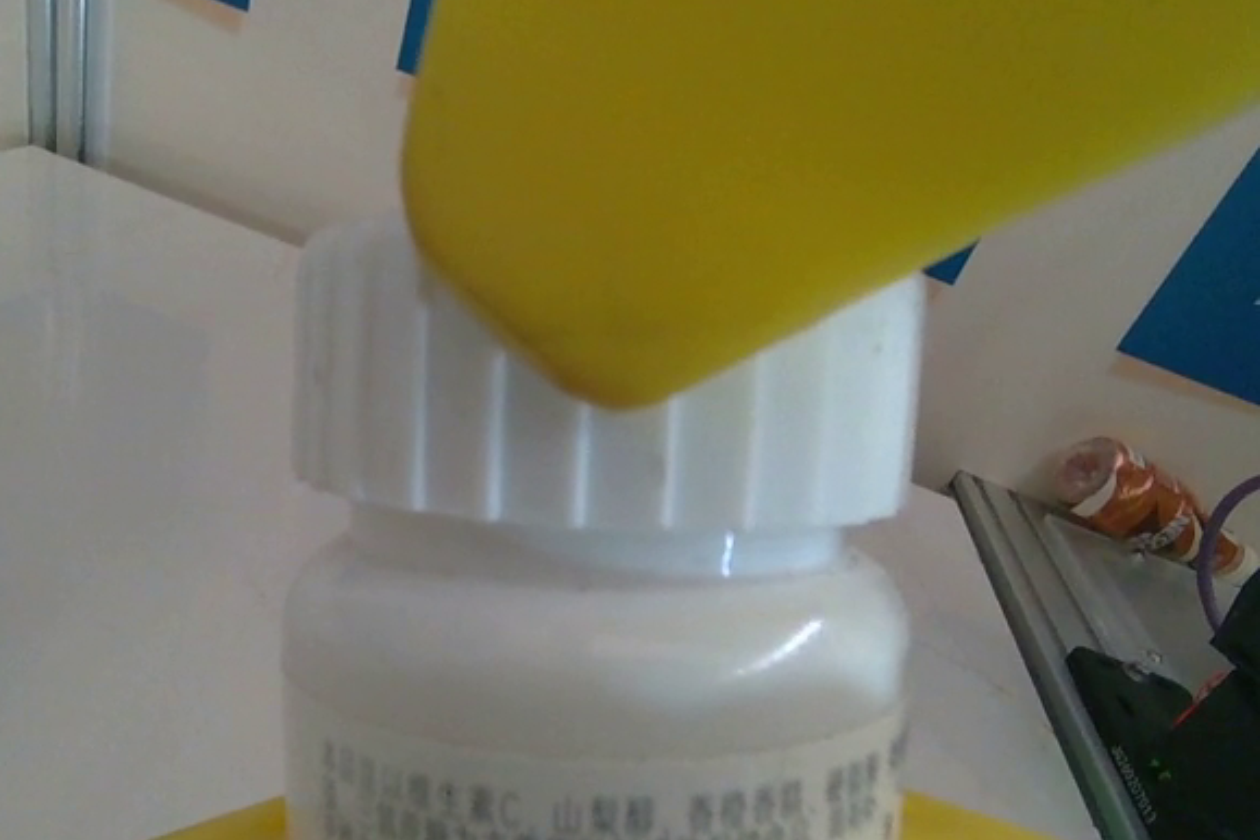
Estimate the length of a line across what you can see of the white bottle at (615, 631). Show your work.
Actual size ≈ 4.2 cm
Endpoints: (286, 618), (905, 643)
Size in pixels = sqrt((905 - 286)^2 + (643 - 618)^2) = 620 px
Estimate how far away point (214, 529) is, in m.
0.339
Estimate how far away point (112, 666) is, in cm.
27.2
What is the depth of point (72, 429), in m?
0.363
